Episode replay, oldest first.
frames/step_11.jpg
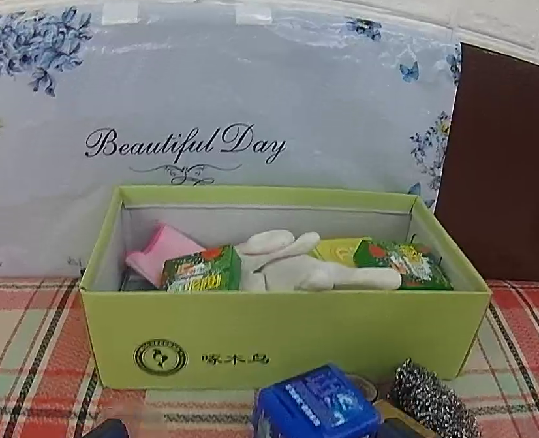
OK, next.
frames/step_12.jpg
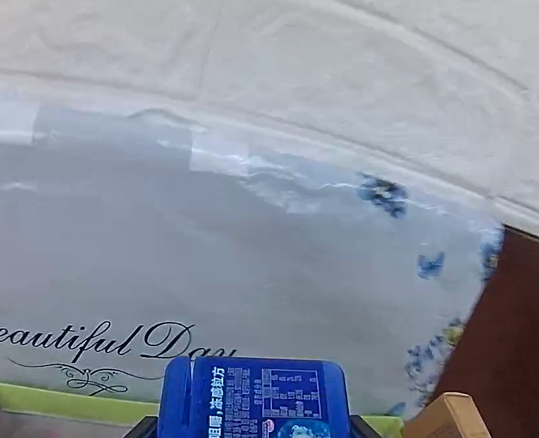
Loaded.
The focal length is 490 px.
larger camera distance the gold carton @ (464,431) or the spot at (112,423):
the spot at (112,423)
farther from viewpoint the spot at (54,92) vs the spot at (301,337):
the spot at (301,337)
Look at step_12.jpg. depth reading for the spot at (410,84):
27.0 centimetres
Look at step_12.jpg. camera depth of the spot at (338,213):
26.3 centimetres
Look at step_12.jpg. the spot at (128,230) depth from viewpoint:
24.1 centimetres
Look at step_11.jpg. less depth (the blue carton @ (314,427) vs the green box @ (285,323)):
the blue carton
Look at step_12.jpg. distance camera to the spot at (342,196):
26.0 centimetres
